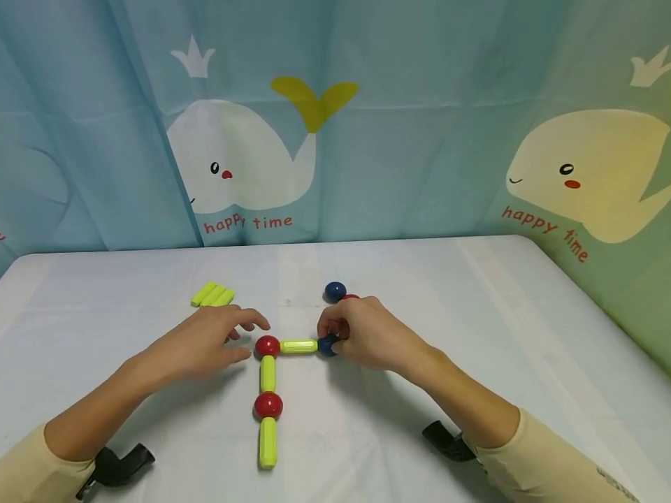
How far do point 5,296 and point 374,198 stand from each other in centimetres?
65.5

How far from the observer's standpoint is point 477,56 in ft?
1.455

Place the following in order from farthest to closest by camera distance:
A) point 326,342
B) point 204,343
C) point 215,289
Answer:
point 215,289 > point 326,342 > point 204,343

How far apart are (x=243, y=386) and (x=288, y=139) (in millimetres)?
399

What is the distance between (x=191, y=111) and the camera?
0.422 meters

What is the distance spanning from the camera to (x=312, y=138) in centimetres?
51.0

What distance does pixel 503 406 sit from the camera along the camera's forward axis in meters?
0.342

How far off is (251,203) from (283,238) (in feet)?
0.332

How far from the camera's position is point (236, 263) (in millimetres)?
591

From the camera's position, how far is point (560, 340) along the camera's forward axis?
55.2 cm

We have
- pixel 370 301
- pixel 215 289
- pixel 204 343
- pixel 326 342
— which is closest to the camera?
pixel 204 343

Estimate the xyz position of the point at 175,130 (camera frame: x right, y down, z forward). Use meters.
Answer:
(-0.215, -0.183, 0.419)

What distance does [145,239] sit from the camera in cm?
58.2

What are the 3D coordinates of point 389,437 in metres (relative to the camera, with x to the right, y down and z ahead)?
(0.061, 0.240, 0.403)

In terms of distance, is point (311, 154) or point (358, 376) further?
point (311, 154)

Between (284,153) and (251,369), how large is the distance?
14.30 inches

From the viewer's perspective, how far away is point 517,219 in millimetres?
747

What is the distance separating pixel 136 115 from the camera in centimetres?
42.4

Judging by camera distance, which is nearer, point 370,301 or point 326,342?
point 370,301

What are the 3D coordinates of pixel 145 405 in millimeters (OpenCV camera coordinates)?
(-233, 212, 376)

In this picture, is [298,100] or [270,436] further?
[298,100]

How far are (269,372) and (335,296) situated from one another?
176 millimetres

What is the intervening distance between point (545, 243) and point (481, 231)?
112 mm
